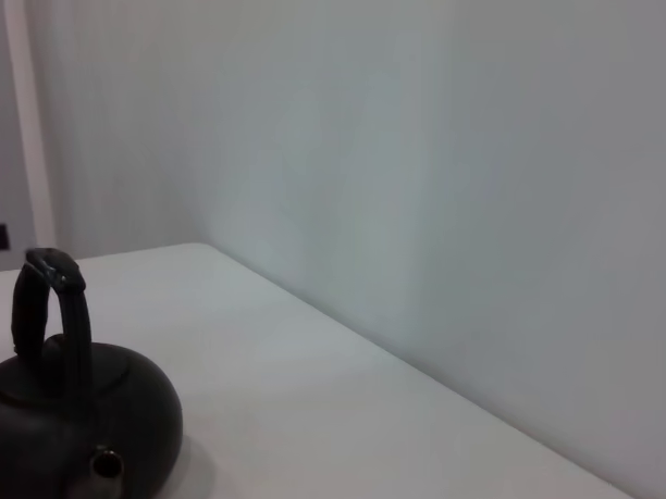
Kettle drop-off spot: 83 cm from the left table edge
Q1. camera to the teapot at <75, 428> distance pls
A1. 35.3 centimeters

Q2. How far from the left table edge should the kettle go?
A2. The kettle should go 83 cm from the left table edge.

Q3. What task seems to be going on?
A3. Possibly handling a kettle; it's not clear.

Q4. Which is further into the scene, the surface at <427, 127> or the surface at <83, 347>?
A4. the surface at <427, 127>

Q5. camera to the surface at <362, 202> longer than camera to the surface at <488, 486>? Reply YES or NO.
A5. YES

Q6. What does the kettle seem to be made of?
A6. Dark metal or ceramic.

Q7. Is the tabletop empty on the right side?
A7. Yes, it's empty.

